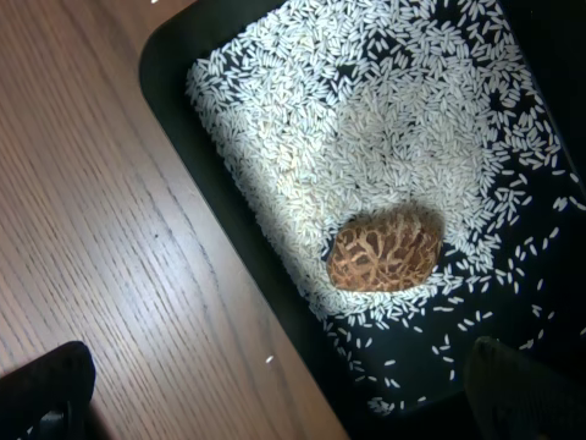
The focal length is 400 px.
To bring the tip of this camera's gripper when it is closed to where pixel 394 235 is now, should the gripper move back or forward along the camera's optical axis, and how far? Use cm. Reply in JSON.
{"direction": "forward", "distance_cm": 11.4}

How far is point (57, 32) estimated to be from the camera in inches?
8.55

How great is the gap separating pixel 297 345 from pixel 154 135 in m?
0.148

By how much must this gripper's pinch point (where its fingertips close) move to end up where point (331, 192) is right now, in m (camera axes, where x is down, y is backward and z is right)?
(-0.049, -0.131, 0.026)

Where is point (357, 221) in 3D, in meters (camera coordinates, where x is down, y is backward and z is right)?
(0.001, -0.226, 0.036)

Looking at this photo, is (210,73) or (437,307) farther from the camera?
(437,307)

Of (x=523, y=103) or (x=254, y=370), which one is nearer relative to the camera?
(x=523, y=103)

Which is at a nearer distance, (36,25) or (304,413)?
(36,25)

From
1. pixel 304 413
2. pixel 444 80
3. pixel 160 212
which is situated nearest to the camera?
pixel 444 80

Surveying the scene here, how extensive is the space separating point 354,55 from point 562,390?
0.611 ft

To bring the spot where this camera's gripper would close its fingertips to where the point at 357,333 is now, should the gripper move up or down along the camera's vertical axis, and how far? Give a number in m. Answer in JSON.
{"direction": "down", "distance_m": 0.035}

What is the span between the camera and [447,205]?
22.6 centimetres

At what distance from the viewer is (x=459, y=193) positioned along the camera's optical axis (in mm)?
224

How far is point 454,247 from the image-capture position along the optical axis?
0.756ft

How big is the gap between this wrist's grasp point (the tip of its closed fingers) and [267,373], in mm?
172

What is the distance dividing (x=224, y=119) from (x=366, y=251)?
10.7cm

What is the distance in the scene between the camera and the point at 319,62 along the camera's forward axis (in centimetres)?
21.4

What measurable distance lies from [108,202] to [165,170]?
0.042 m

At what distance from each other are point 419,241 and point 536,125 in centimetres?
8.9

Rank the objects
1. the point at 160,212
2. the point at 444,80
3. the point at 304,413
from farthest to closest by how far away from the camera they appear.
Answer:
the point at 304,413, the point at 160,212, the point at 444,80

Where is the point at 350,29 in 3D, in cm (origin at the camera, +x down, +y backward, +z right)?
(-10.0, -21.0, 3.1)

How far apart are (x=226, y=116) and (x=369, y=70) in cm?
8.2

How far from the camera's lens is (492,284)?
234 millimetres

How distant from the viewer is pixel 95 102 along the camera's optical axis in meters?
0.224

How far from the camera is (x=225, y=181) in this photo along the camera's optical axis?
22.6cm

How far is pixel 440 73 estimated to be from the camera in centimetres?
21.2

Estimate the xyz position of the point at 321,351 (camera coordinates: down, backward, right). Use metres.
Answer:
(0.080, -0.242, 0.017)
